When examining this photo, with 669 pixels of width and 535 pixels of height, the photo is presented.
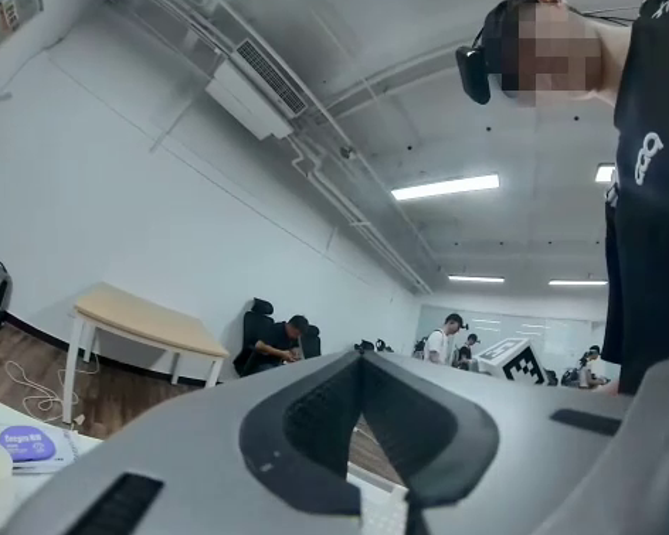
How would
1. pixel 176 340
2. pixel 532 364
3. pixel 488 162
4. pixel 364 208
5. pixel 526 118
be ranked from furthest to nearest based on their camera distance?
pixel 364 208, pixel 488 162, pixel 526 118, pixel 176 340, pixel 532 364

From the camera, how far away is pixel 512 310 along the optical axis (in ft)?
13.333

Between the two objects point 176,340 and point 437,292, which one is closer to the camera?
point 176,340

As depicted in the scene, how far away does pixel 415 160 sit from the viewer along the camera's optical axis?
108.22 inches

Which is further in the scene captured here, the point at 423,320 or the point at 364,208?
the point at 423,320

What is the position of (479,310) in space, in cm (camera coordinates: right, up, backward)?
(357.5, -113.9, -461.4)

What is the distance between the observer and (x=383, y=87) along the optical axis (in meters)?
1.789

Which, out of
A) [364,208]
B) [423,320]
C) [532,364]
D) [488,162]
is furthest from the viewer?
[423,320]

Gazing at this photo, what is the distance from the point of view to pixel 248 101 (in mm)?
1741

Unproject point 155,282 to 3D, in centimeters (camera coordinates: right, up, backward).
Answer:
(-174.3, -17.2, -178.5)

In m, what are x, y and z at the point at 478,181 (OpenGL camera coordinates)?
(1.423, 0.842, -1.749)

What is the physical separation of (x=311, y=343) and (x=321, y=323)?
45.7cm

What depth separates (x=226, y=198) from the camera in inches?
88.74

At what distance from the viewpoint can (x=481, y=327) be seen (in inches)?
174.79

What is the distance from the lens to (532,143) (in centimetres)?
169.7

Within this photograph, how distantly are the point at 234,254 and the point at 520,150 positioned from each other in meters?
3.741

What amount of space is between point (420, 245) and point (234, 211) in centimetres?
414.3

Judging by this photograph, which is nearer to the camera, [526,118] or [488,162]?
[526,118]

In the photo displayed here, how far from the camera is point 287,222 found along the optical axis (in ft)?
9.474

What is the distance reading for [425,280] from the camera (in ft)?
18.555

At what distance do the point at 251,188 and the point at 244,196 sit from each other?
138 millimetres

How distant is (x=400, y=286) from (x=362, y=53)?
16.331 feet

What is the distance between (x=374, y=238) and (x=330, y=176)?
134.5 centimetres
